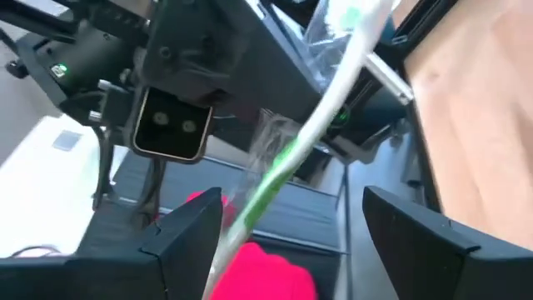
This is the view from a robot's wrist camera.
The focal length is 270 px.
### What's the distance between the gripper's fingertips and the wrapped toothbrush near (287, 167)?
2.4 cm.

